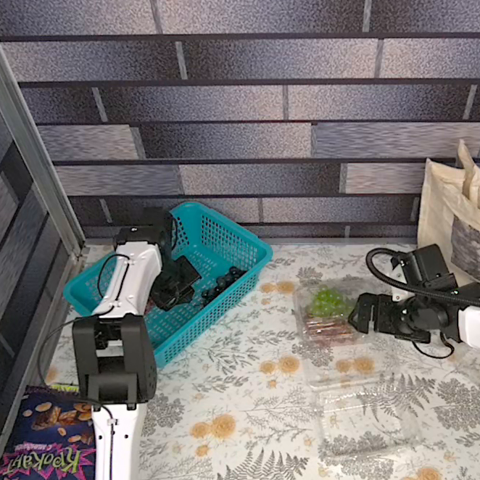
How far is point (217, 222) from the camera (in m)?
1.146
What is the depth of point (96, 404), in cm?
70.5
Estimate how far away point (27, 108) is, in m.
1.007
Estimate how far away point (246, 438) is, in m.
0.931
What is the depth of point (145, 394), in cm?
71.3
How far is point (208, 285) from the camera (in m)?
1.158
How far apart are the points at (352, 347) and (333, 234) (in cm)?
33.0
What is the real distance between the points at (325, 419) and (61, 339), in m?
0.558
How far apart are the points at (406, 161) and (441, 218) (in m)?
0.158
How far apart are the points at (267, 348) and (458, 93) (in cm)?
61.6
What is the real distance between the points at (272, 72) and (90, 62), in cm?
32.6
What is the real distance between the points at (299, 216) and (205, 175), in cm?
23.4
